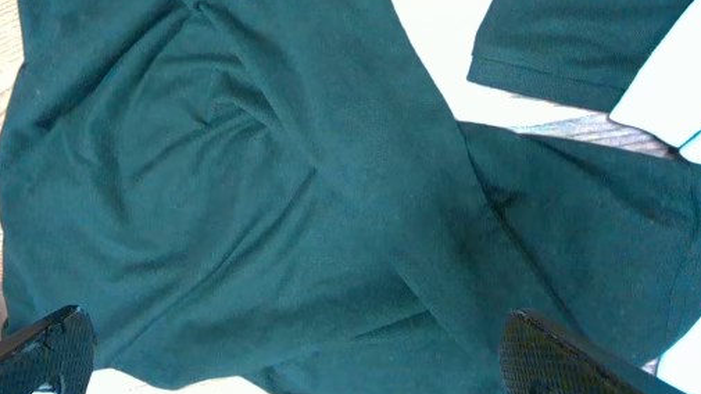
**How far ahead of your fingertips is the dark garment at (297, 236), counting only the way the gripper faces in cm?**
About 20.0 centimeters.

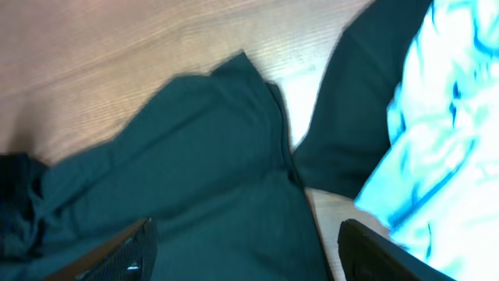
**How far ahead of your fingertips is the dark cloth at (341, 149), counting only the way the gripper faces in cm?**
About 16.5 centimeters.

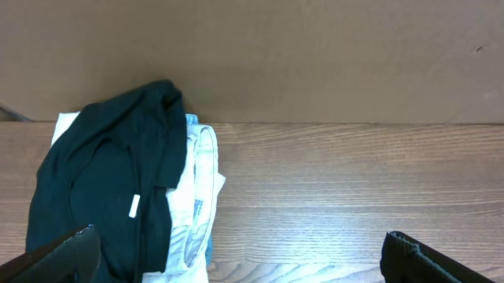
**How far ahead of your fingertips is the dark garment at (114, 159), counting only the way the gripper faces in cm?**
About 26.9 centimeters.

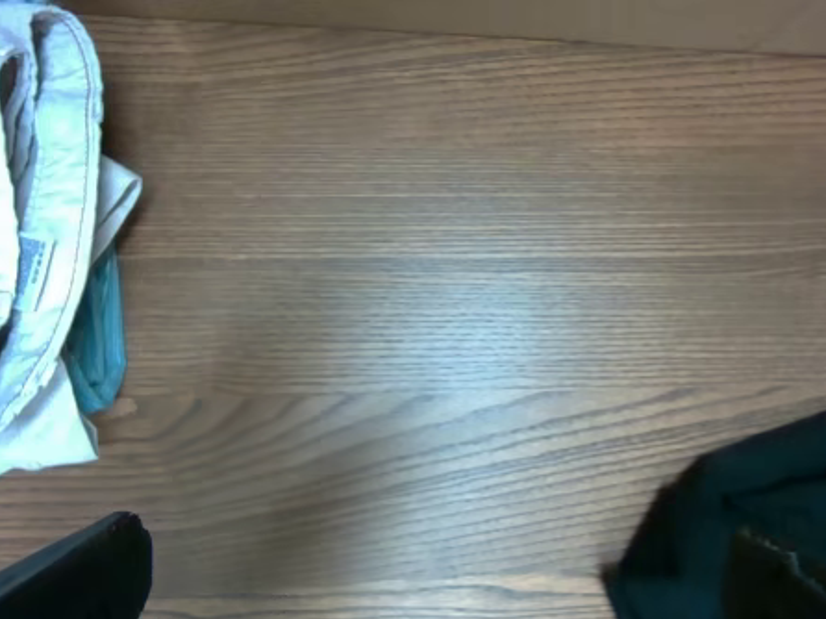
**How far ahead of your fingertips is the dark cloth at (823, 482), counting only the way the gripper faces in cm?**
About 26.0 centimeters.

